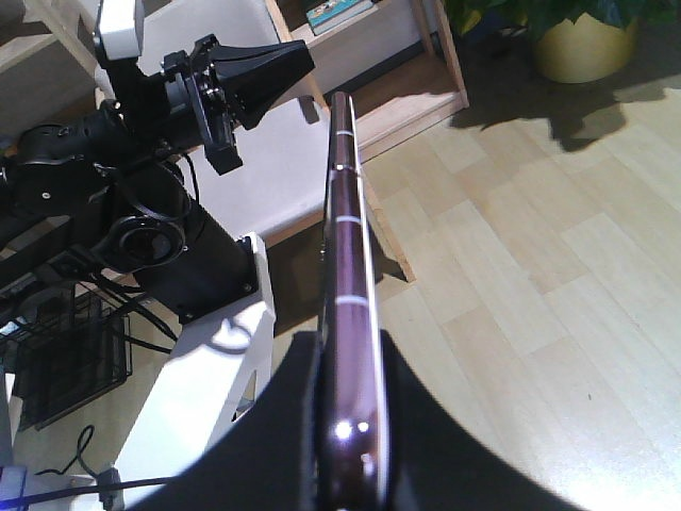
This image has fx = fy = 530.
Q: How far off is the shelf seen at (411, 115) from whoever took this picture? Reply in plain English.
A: The shelf seen at (411, 115) is at a depth of 172.7 centimetres.
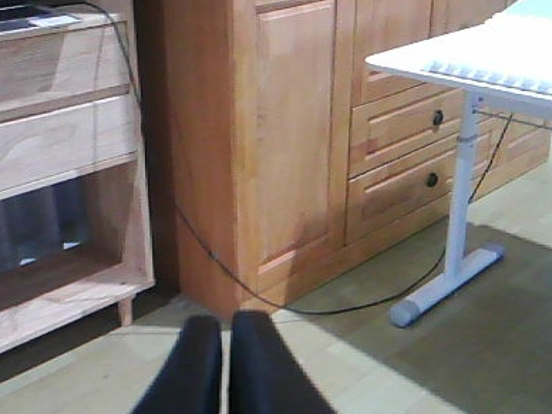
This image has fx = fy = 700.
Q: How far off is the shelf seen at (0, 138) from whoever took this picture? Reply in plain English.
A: The shelf seen at (0, 138) is at a depth of 131.7 centimetres.
